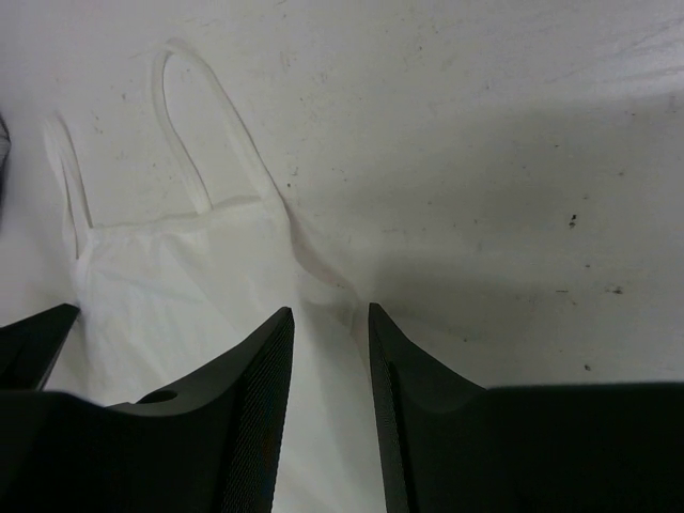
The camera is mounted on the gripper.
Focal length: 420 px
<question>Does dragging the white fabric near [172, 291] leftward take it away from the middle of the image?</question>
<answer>yes</answer>
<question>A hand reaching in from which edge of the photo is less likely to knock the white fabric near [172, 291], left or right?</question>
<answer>right</answer>
